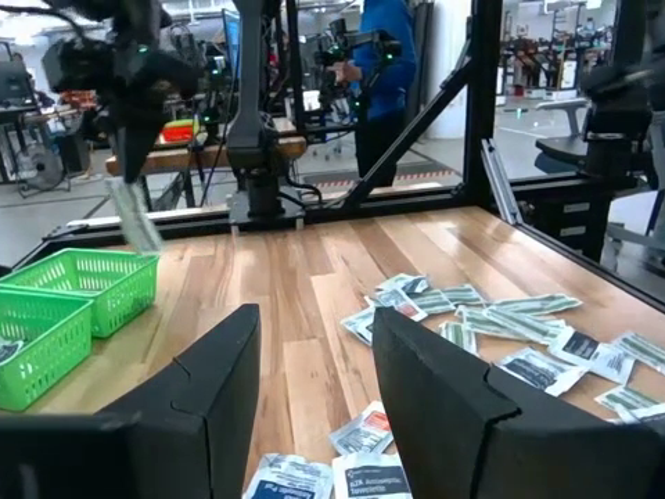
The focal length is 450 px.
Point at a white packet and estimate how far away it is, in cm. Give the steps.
Position in the image: (288, 477)
Endpoints: (254, 476), (331, 476)
Size in pixels = 331 - 254 = 77 px
Physical size ~ 5.1 cm
Depth = focal length * physical size / size in pixels = 450 * 5.1 / 77 = 29.8 cm
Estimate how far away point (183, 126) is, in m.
2.041
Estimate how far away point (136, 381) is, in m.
0.403
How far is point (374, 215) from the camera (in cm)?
77.8
